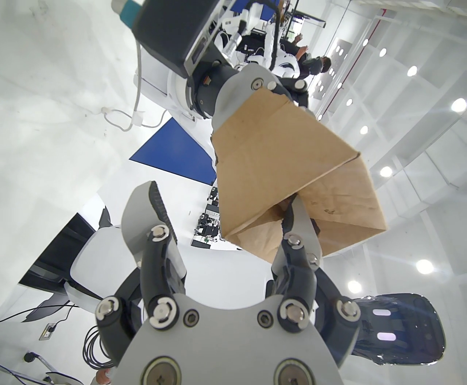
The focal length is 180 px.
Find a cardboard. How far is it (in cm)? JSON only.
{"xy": [273, 151], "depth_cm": 11.2}
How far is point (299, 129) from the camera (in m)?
0.11
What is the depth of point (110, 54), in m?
0.27
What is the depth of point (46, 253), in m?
0.61
